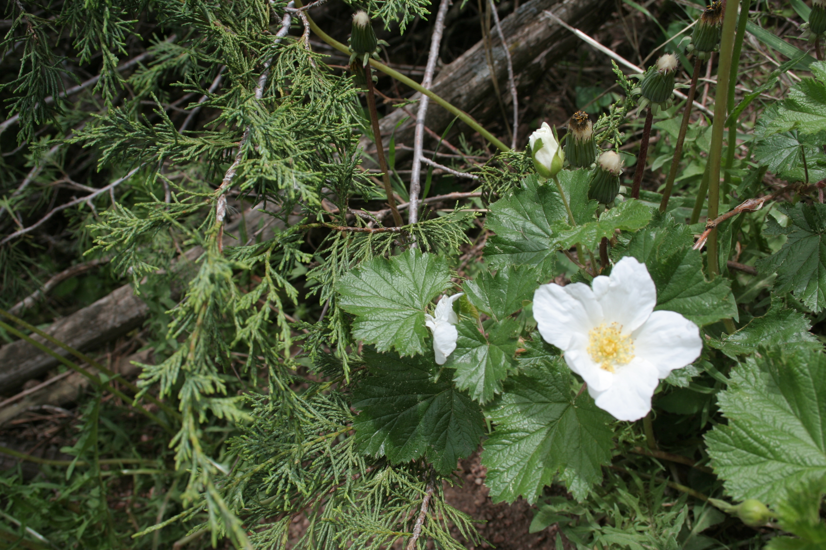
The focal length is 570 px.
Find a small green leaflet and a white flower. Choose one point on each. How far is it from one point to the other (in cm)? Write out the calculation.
Small green leaflet: pixel (544, 435), depth ≈ 19.5 cm
White flower: pixel (616, 336), depth ≈ 18.5 cm
Offset across the image ≈ 4.1 cm
Depth offset = 19.5 − 18.5 = 1.0 cm
Straight-line distance = √(offset across the image² + depth offset²) = √(4.1² + 1.0²) = 4.2 cm
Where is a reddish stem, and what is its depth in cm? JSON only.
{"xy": [642, 154], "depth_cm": 21.7}
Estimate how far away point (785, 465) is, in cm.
17.7
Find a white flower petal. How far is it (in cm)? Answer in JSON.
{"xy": [626, 294], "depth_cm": 18.0}
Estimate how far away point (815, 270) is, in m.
0.215
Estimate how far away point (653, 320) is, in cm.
17.9
